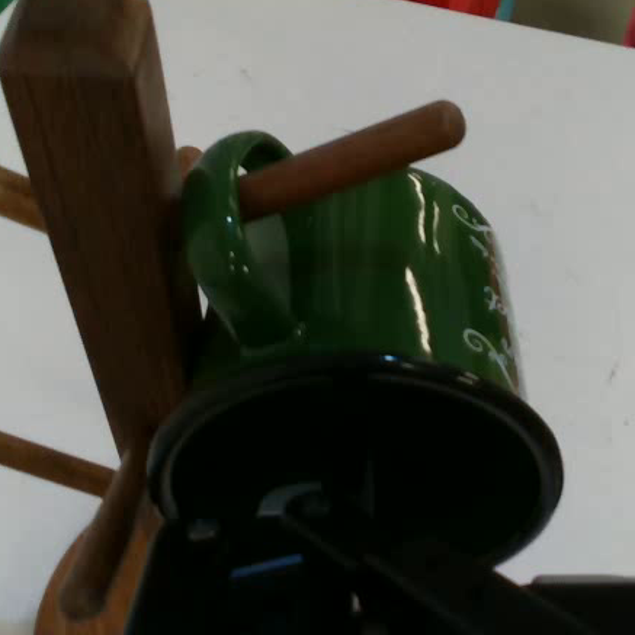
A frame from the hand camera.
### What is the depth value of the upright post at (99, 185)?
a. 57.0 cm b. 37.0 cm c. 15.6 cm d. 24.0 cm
c.

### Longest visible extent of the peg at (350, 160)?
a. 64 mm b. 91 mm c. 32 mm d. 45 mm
d.

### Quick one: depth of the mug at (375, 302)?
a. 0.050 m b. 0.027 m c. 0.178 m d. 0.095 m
c.

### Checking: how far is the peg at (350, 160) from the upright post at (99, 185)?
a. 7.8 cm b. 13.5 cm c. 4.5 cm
c.

